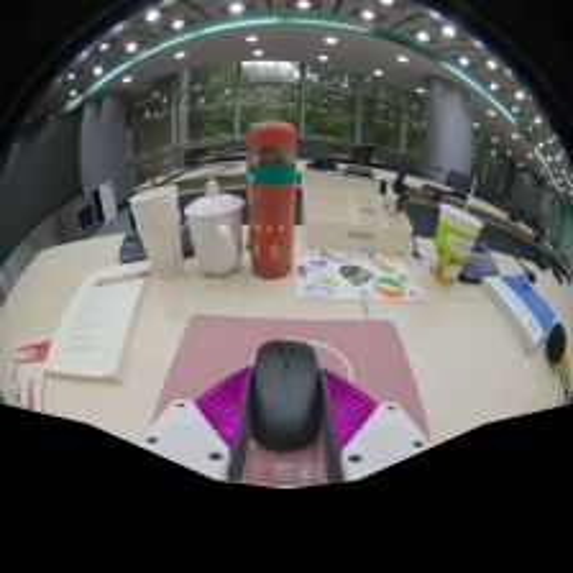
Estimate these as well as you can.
So how far away from us is the surface at (x=354, y=118) in this picture? No need to be exact. Tell me briefly.
=> It's roughly 3802 millimetres from the lens.
So how far away from us is the surface at (x=226, y=211) in this picture? No need to be exact. Tell me briefly.
=> It's roughly 280 millimetres from the lens.
So how far away from us is the surface at (x=172, y=333) in this picture? No need to be exact. Tell me briefly.
=> It's roughly 248 millimetres from the lens.
So how far away from us is the surface at (x=152, y=351) in this picture? No need to be exact. Tell me briefly.
=> It's roughly 222 millimetres from the lens.
So how far away from us is the surface at (x=259, y=236) in this picture? No need to be exact. Tell me briefly.
=> It's roughly 307 millimetres from the lens.
So how far away from us is the surface at (x=397, y=351) in this picture? No need to be exact. Tell me briefly.
=> It's roughly 230 millimetres from the lens.
Please report the distance between the lens and the surface at (x=287, y=103). No need to be exact. Tell me briefly.
=> Looks like 3570 millimetres.
For the log: distance between the surface at (x=354, y=118) and the surface at (x=172, y=333)? No need to be exact. Tell me briefly.
=> That's roughly 5469 millimetres.
